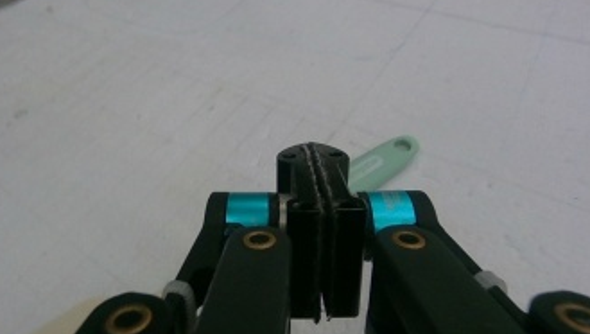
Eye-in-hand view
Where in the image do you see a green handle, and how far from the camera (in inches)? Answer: 382,155, 7.6 inches
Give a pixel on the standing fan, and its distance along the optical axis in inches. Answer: not found
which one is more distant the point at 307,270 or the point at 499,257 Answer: the point at 499,257
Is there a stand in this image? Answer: no
